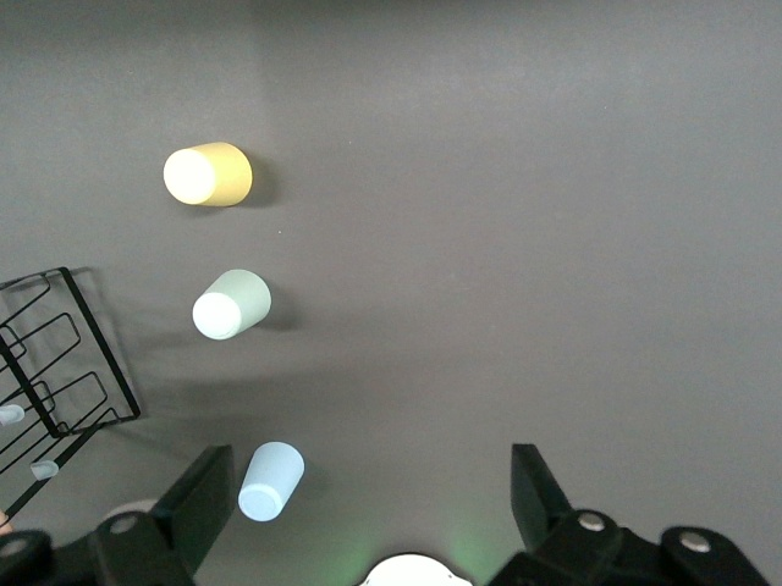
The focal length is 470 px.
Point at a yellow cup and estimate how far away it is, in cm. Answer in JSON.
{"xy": [210, 173], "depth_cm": 49.2}
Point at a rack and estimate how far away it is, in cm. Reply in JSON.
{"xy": [64, 381], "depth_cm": 65.8}
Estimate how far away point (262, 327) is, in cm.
62.7
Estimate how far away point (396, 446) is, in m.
0.668
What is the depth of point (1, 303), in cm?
62.9
